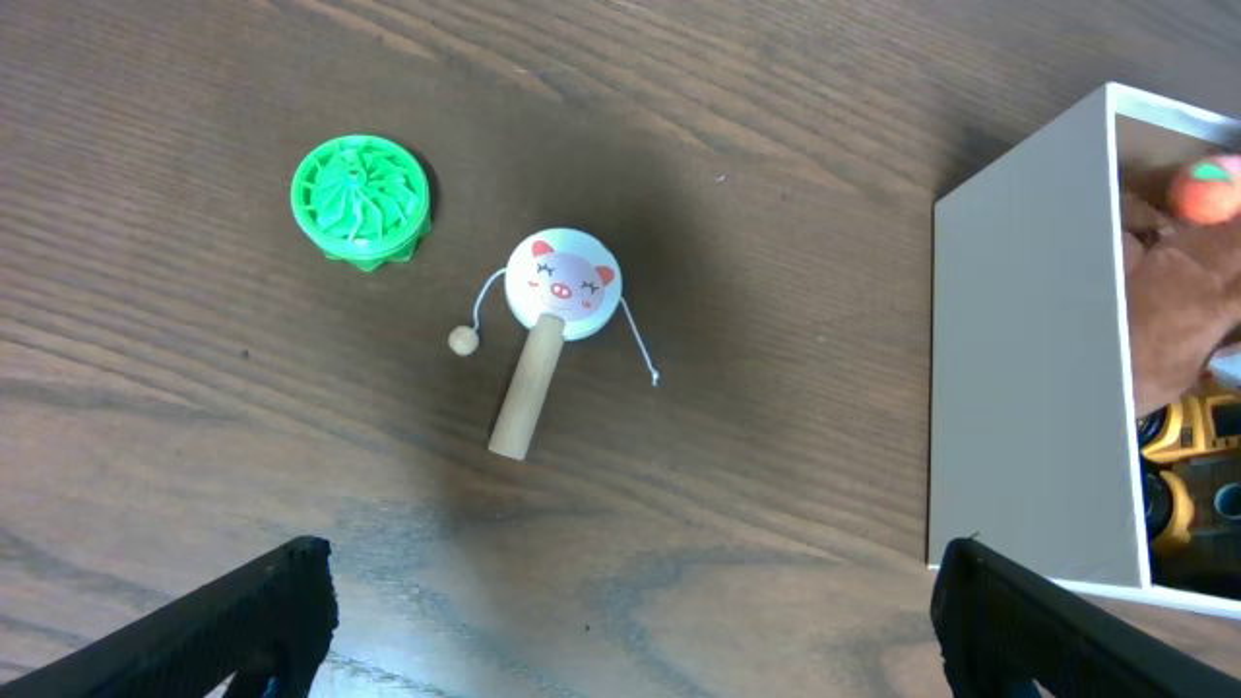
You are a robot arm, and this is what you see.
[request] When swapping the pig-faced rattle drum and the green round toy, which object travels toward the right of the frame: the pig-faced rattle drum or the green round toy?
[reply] the green round toy
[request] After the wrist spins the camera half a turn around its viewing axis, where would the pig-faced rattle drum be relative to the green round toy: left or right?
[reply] left
